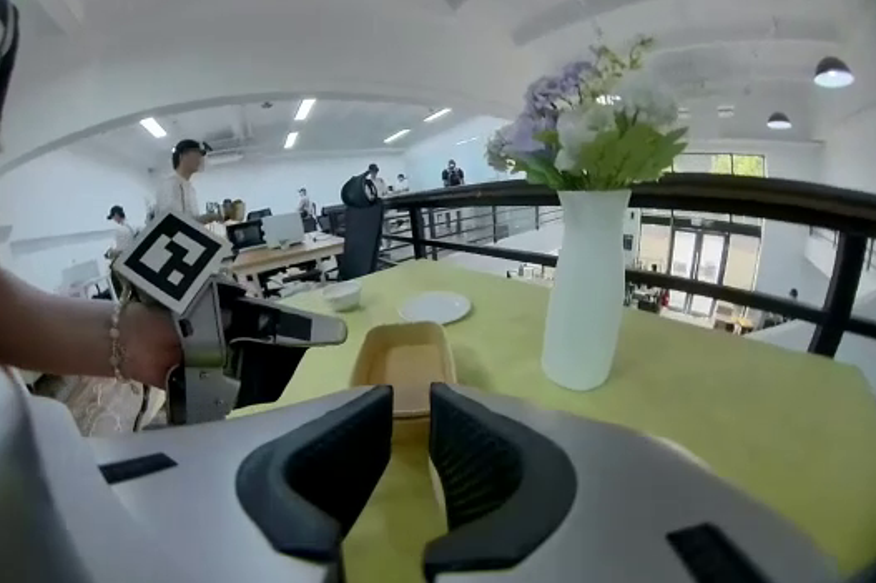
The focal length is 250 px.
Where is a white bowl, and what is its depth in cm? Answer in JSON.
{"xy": [343, 294], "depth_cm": 55.0}
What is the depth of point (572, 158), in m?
0.184
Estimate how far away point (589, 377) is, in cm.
24.9
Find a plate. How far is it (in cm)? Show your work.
Pixel: (436, 306)
Edge pixels: (401, 308), (471, 308)
Apparent span = 471 - 401 = 70 px
Actual span ~ 14.8 cm
Distance from the camera = focal length * actual span / apparent span = 250 * 14.8 / 70 = 52.9 cm
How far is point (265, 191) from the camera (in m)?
4.518
